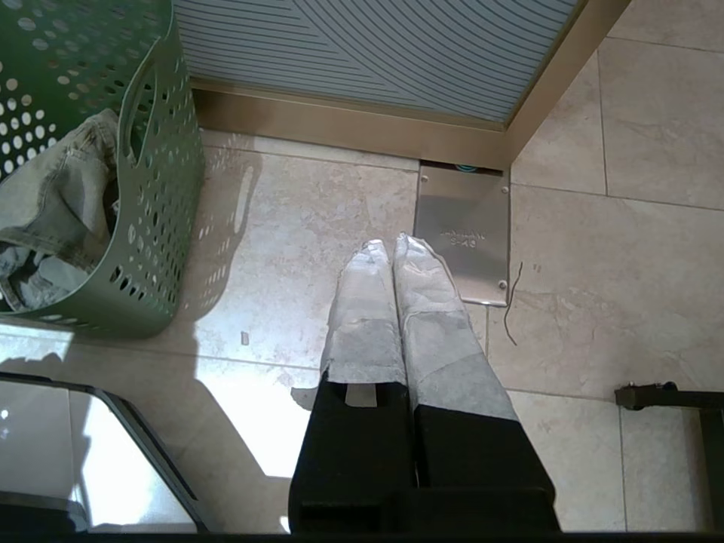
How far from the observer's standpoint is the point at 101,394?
1.461ft

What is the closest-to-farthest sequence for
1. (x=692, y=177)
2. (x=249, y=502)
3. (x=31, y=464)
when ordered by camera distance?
(x=31, y=464) → (x=249, y=502) → (x=692, y=177)

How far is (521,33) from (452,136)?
224 mm

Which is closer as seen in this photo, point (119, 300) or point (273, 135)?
point (119, 300)

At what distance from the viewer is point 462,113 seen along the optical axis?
73.6 cm

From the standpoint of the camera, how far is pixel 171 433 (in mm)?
656

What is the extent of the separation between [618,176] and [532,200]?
0.574 feet

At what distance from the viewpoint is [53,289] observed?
2.030 feet

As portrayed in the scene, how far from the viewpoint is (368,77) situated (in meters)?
0.686

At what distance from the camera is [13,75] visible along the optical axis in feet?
2.013

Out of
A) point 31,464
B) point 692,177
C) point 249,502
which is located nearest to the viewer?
point 31,464

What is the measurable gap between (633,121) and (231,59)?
0.744m

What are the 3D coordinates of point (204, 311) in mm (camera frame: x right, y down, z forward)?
(-234, 60, 711)

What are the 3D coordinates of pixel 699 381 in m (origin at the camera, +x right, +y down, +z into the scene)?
(0.551, 0.181, 0.795)

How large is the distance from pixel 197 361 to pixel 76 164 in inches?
12.29

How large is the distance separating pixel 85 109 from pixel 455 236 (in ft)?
2.031

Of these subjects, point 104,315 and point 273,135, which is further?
point 273,135

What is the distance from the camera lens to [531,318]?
810 mm

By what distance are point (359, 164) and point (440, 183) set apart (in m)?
0.146

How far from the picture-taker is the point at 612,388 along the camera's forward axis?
2.556 feet

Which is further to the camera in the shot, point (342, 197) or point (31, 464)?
point (342, 197)

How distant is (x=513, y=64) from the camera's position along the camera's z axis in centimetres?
62.6

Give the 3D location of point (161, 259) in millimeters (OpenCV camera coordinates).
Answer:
(-244, -15, 582)
